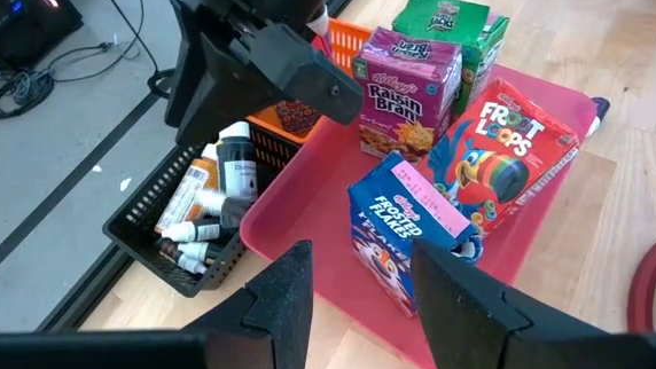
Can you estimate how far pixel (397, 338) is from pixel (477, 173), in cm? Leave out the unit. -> 14
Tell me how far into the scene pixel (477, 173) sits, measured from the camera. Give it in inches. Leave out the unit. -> 11
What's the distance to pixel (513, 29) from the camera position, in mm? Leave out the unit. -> 437
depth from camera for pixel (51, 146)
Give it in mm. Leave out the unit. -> 1577
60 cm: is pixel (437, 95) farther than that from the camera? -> no
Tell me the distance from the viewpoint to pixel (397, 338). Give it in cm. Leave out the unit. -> 29
